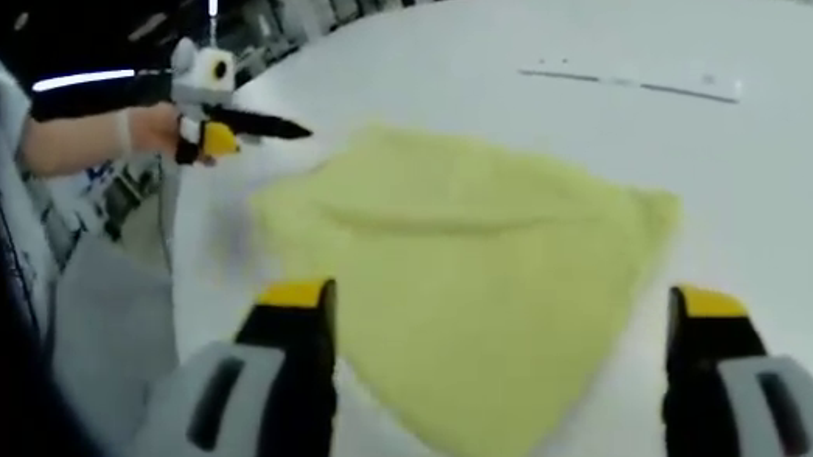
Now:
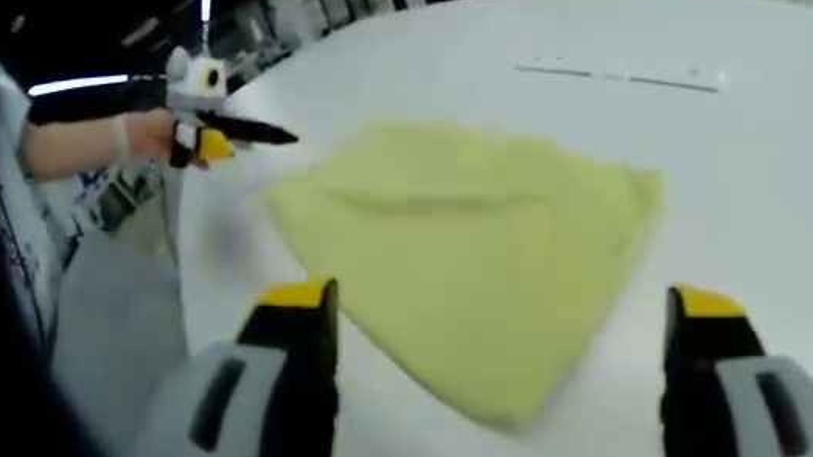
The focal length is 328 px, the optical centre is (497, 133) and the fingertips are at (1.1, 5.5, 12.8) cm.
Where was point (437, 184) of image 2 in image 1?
[432, 201]
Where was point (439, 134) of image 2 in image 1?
[435, 144]
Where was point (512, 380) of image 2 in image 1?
[505, 426]
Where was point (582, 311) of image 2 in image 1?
[583, 350]
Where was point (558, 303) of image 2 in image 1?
[557, 344]
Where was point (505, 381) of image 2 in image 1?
[498, 428]
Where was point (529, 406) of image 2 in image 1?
[523, 453]
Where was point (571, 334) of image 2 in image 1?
[571, 376]
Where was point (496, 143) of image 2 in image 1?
[497, 158]
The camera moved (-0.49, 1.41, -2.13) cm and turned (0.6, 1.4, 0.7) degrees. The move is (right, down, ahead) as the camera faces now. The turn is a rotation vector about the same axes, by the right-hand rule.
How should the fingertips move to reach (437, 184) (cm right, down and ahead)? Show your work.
Same point in image 1: (432, 201)
Lens distortion: small
Corrected for the turn = (432, 201) rotated by (-0.6, -1.4, -0.7) degrees = (424, 206)
Parallax in y = 206 - 184 = 22 px
Pixels from centre = 206 - 133 = 73 px
Depth = (focal length × move down - pixels from centre × move ahead) / parallax = (328 × 1.41 - 73 × (-2.13)) / 22 = (462.48 - (-155.49)) / 22 = 617.97 / 22 = 28.1 cm
Right of the camera = (x - centre x) × depth / focal length = (437 - 497) × 28.1 / 328 = -5.1 cm
Down from the camera = (y - centre y) × depth / focal length = (184 - 133) × 28.1 / 328 = 4.4 cm
Offset = (right, down, depth) - fingertips = (-5.1, 4.4, 28.1) - (1.1, 5.5, 12.8) = (-6.2, -1.1, 15.3) cm
Would closing now pinch that exact spot? no
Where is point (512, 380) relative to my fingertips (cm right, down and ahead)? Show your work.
Same point in image 1: (505, 426)
Lens distortion: too large to triangulate
Depth ≈ 13.5 cm
Right of the camera ≈ 0.8 cm
Down from the camera ≈ 12.8 cm
Offset = (right, down, depth) - fingertips = (0.8, 12.8, 13.5) - (1.1, 5.5, 12.8) = (-0.3, 7.3, 0.7) cm
Would closing now pinch that exact spot? no
